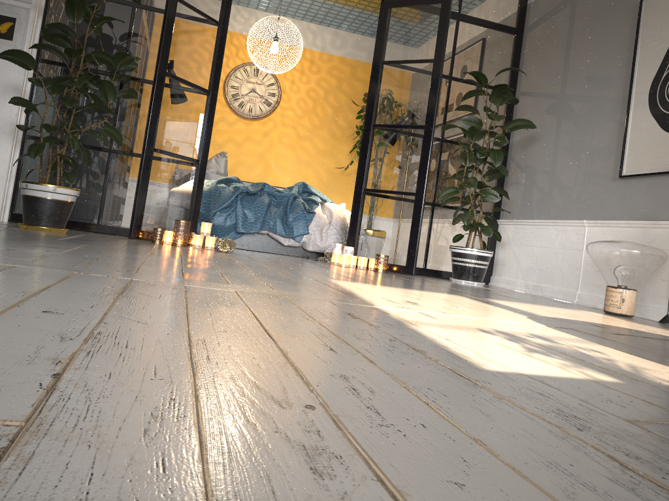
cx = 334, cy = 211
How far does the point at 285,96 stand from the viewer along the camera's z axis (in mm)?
7476

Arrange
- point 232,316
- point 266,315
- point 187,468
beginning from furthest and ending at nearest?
point 266,315 > point 232,316 > point 187,468

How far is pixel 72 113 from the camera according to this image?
381 cm

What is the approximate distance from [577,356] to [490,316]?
0.72 metres

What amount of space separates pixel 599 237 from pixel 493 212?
4.36ft

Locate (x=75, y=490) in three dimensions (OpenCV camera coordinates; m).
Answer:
(-0.19, 0.20, 0.42)

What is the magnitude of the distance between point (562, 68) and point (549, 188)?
990 millimetres

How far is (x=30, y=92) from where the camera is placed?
4263 mm

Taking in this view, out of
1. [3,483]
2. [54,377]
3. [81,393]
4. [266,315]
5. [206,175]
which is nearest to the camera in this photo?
[3,483]

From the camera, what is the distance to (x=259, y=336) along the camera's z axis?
1.12 m

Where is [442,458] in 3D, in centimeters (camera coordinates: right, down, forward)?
(11, 25, 59)

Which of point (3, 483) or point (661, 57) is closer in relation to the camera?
point (3, 483)

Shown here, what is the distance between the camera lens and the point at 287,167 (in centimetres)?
747

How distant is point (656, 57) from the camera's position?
3719 mm

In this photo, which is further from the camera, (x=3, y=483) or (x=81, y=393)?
(x=81, y=393)

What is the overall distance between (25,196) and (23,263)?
2102 mm

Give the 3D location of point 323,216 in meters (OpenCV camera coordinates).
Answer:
(-0.10, 0.05, 5.32)

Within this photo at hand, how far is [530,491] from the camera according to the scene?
537 millimetres

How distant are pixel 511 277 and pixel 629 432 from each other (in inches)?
170

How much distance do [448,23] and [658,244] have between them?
2336 mm

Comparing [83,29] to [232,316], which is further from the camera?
[83,29]

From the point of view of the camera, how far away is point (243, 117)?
24.0 ft

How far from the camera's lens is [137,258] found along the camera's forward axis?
2.58 metres
